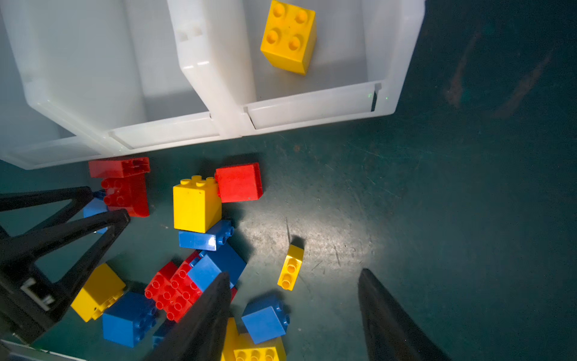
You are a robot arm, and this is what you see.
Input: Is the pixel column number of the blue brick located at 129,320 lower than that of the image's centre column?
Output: Yes
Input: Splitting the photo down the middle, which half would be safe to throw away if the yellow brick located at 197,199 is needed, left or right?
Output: Right
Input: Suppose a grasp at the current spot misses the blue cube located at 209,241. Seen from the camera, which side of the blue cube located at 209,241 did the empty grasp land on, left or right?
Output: Right
